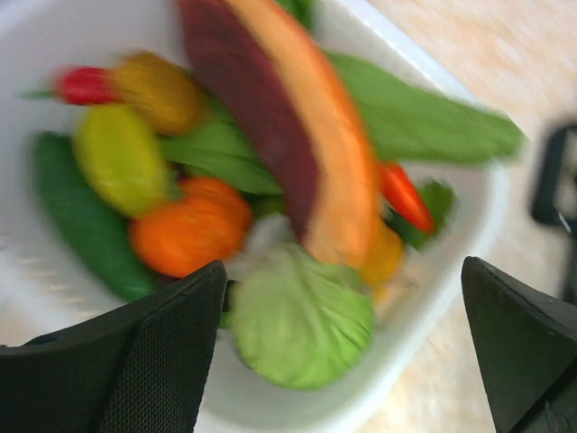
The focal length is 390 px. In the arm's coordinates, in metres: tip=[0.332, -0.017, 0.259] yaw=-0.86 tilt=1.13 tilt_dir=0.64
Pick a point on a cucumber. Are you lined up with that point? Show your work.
Cucumber: at (85, 225)
Going straight down, the gripper lands at: (321, 286)
Gap right in the image ~ -0.157 m
Gap up in the image ~ 0.040 m
Image right, in the arm's axes = (cos(yaw), sin(yaw)) = (cos(-0.86), sin(-0.86)) = (0.652, -0.758)
Image up, in the arm's axes = (-sin(yaw), cos(yaw)) = (0.758, 0.652)
Move = gap right * image right + gap up * image up = -0.157 * (0.652, -0.758) + 0.040 * (0.758, 0.652) = (-0.072, 0.145) m
New position = tip + move = (0.332, -0.017) + (-0.072, 0.145) = (0.260, 0.128) m
Length of the move = sqrt((-0.072)**2 + 0.145**2) = 0.162 m
Lined up (within 0.02 m)? 0.162 >= 0.02, so no
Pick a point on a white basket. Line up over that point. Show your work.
White basket: at (444, 280)
Going straight down, the gripper lands at: (321, 286)
Gap right in the image ~ 0.082 m
Gap up in the image ~ 0.005 m
Image right, in the arm's axes = (cos(yaw), sin(yaw)) = (cos(-0.86), sin(-0.86)) = (0.652, -0.758)
Image up, in the arm's axes = (-sin(yaw), cos(yaw)) = (0.758, 0.652)
Move = gap right * image right + gap up * image up = 0.082 * (0.652, -0.758) + 0.005 * (0.758, 0.652) = (0.057, -0.059) m
New position = tip + move = (0.332, -0.017) + (0.057, -0.059) = (0.389, -0.076) m
Length of the move = sqrt(0.057**2 + (-0.059)**2) = 0.082 m
Lined up before moving (within 0.02 m)? 0.082 >= 0.02, so no
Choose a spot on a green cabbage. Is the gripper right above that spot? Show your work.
Green cabbage: at (300, 317)
Going straight down, the gripper lands at: (321, 286)
Gap right in the image ~ -0.012 m
Gap up in the image ~ -0.019 m
Image right, in the arm's axes = (cos(yaw), sin(yaw)) = (cos(-0.86), sin(-0.86)) = (0.652, -0.758)
Image up, in the arm's axes = (-sin(yaw), cos(yaw)) = (0.758, 0.652)
Move = gap right * image right + gap up * image up = -0.012 * (0.652, -0.758) + (-0.019) * (0.758, 0.652) = (-0.022, -0.003) m
New position = tip + move = (0.332, -0.017) + (-0.022, -0.003) = (0.310, -0.020) m
Length of the move = sqrt((-0.022)**2 + (-0.003)**2) = 0.022 m
Lined up (within 0.02 m)? 0.022 >= 0.02, so no
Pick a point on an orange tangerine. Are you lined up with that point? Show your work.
Orange tangerine: at (188, 229)
Going straight down, the gripper lands at: (321, 286)
Gap right in the image ~ -0.086 m
Gap up in the image ~ 0.035 m
Image right, in the arm's axes = (cos(yaw), sin(yaw)) = (cos(-0.86), sin(-0.86)) = (0.652, -0.758)
Image up, in the arm's axes = (-sin(yaw), cos(yaw)) = (0.758, 0.652)
Move = gap right * image right + gap up * image up = -0.086 * (0.652, -0.758) + 0.035 * (0.758, 0.652) = (-0.030, 0.088) m
New position = tip + move = (0.332, -0.017) + (-0.030, 0.088) = (0.302, 0.071) m
Length of the move = sqrt((-0.030)**2 + 0.088**2) = 0.093 m
Lined up (within 0.02 m)? 0.093 >= 0.02, so no
